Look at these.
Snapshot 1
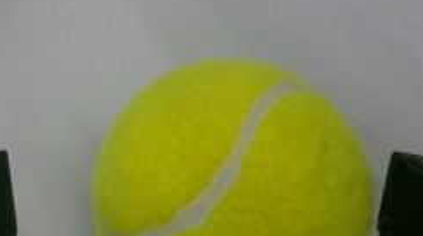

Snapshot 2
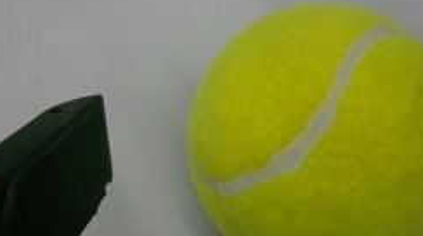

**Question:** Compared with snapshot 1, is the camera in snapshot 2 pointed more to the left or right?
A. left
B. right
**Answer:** A

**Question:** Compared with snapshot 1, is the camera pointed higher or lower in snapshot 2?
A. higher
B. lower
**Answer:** B

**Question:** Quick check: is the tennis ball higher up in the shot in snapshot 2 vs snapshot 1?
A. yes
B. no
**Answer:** A

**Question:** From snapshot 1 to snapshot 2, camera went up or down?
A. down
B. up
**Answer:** A

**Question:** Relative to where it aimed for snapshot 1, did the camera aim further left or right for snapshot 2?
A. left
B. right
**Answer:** A

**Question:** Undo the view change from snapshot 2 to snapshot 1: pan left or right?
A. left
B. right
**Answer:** A

